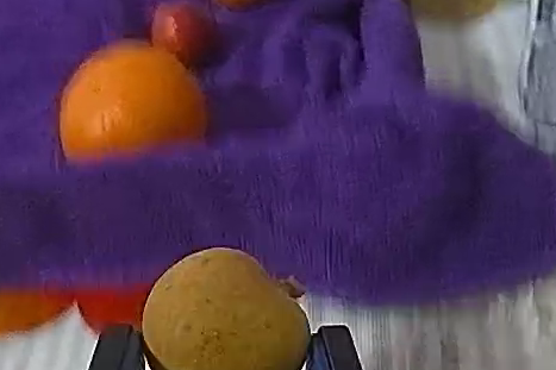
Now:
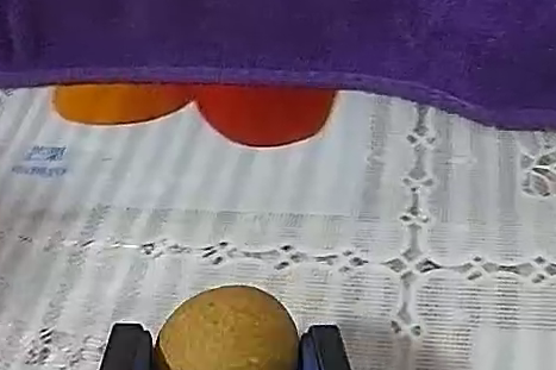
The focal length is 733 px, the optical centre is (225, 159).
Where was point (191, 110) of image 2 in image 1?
[73, 314]
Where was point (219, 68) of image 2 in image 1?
[95, 271]
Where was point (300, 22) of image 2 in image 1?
[164, 227]
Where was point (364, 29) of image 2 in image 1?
[227, 229]
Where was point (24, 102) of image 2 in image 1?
out of view
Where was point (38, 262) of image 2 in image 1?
out of view
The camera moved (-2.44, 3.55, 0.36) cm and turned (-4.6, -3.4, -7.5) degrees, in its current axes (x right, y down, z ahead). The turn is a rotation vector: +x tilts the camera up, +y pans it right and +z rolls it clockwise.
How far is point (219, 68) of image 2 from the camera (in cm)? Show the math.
Match in image 1: (95, 271)
Lens distortion: small
With the camera's turn undone = (95, 271) rotated by (4.6, 3.4, 7.5) degrees = (131, 196)
Disparity in y = 196 - 68 = 128 px
Pixels from centre = 196 - 159 = 37 px
Depth = (focal length · move down - pixels from centre · move ahead) / disparity = (733 · 3.55 - 37 · 0.36) / 128 = (2602.15 - 13.32) / 128 = 2588.83 / 128 = 20.2 cm
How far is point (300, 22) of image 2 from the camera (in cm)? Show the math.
Match in image 1: (164, 227)
Lens distortion: small
With the camera's turn undone = (164, 227) rotated by (4.6, 3.4, 7.5) degrees = (203, 162)
Disparity in y = 162 - 22 = 140 px
Pixels from centre = 162 - 159 = 3 px
Depth = (focal length · move down - pixels from centre · move ahead) / disparity = (733 · 3.55 - 3 · 0.36) / 140 = (2602.15 - 1.08) / 140 = 2601.07 / 140 = 18.6 cm
